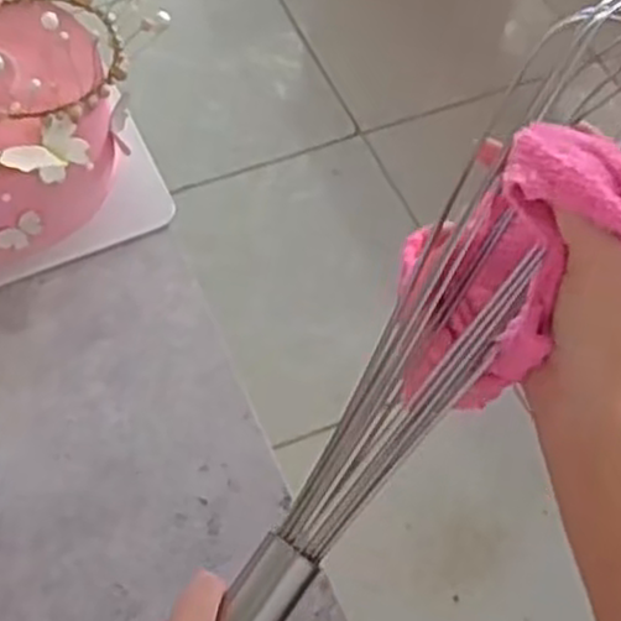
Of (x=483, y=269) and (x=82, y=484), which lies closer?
(x=483, y=269)

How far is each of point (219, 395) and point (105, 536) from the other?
0.110 metres

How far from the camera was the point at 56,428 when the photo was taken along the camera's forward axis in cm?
54.5

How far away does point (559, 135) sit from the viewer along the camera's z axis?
1.133 ft

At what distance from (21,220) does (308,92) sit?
843 mm

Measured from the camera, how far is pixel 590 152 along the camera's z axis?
0.338 metres

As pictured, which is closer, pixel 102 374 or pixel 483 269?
pixel 483 269

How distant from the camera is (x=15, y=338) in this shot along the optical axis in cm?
57.6

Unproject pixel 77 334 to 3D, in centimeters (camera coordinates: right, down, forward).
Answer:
(-15.3, 1.6, 58.4)

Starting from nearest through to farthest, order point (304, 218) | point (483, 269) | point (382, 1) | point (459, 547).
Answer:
point (483, 269) → point (459, 547) → point (304, 218) → point (382, 1)

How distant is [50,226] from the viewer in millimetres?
598

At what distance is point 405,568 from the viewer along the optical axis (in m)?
1.008

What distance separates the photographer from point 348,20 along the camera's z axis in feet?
5.245

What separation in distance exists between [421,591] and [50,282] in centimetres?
59.0

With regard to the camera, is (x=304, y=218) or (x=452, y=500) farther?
(x=304, y=218)

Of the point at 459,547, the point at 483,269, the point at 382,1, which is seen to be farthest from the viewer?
the point at 382,1

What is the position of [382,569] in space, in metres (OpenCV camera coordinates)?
(0.080, 0.290, 1.012)

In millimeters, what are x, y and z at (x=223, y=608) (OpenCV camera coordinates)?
(-33, 113, 341)

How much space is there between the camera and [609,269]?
0.340 meters

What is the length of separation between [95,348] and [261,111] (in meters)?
0.822

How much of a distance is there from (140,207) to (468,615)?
60.0 cm

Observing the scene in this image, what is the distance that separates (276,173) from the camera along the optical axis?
1.273 m

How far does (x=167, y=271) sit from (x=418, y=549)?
1.786ft
